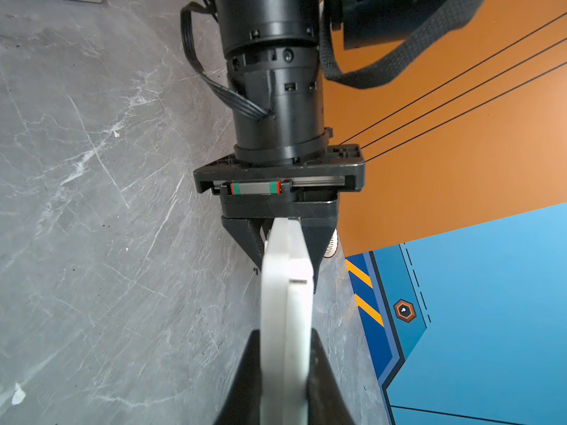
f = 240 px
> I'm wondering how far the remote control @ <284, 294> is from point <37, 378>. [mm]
Approx. 262 millimeters.
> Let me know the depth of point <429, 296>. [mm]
Approx. 513 millimeters.
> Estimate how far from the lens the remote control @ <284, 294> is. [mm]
Approx. 66 millimeters.
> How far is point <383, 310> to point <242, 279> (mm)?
Approx. 380 millimeters.
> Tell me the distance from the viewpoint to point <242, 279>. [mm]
Approx. 373 millimeters.
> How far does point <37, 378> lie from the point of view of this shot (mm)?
Approx. 197 millimeters.
